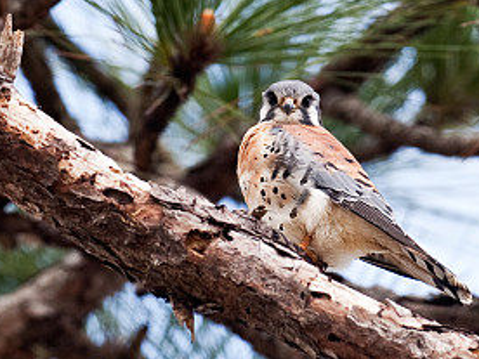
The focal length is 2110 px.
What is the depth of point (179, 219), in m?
1.316
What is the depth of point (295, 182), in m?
1.512
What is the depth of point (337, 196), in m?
1.487
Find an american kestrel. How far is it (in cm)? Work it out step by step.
Pixel: (325, 193)
Endpoints: (255, 125), (467, 304)
Apparent size = sqrt((467 - 255)**2 + (304 - 125)**2) = 277 px
Actual size ~ 20.0 cm
Depth = focal length * actual size / apparent size = 2110 * 20.0 / 277 = 152.3 cm
